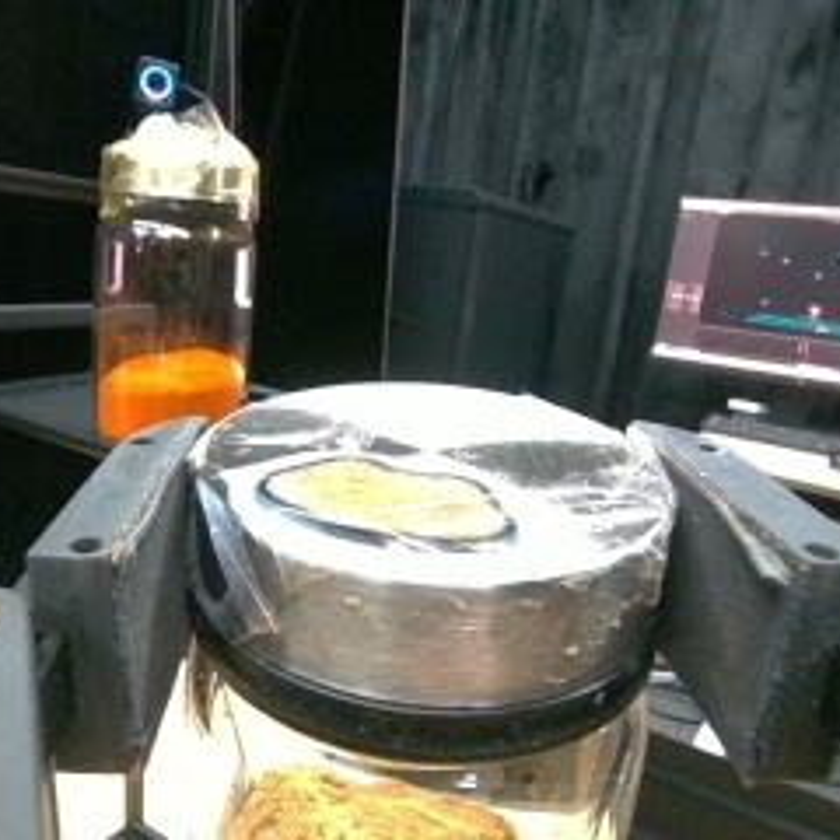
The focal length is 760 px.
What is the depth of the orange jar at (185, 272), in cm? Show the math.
Real span ≈ 5.5 cm
Edge pixels: (96, 272), (253, 272)
Span in pixels = 253 - 96 = 157 px
Distance = focal length × real span / span in pixels = 760 × 5.5 / 157 = 26.6 cm
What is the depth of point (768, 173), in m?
2.03
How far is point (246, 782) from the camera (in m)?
0.08
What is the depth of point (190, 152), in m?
0.25
